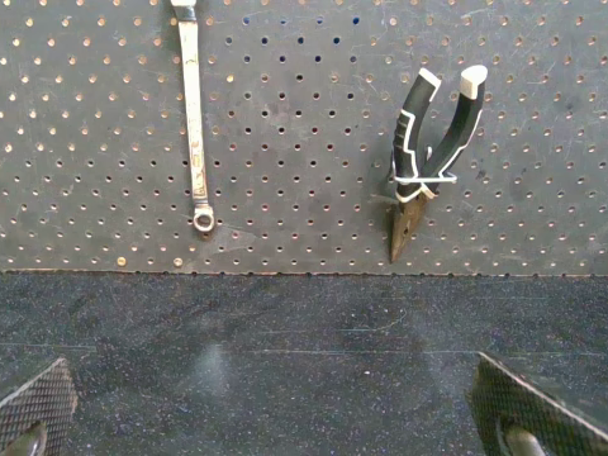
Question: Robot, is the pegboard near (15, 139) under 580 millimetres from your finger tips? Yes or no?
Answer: yes

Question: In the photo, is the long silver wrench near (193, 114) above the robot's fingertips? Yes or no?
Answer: yes

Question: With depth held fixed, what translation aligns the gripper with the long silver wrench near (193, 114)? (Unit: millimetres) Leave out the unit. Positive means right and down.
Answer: [-68, -12]

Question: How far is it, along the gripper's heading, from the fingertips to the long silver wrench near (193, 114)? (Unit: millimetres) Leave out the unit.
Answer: 245

